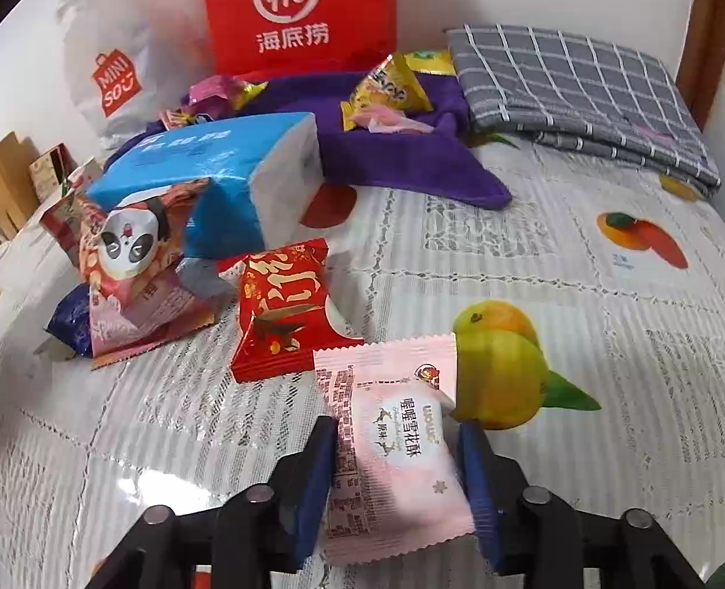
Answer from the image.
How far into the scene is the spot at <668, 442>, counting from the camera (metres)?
0.099 m.

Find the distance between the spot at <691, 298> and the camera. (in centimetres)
15.1 cm.

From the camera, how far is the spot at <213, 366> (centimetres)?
14.8 cm.

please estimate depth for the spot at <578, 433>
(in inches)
4.4 in.

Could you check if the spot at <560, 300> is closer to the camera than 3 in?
No.

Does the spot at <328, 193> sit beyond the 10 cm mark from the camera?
Yes.

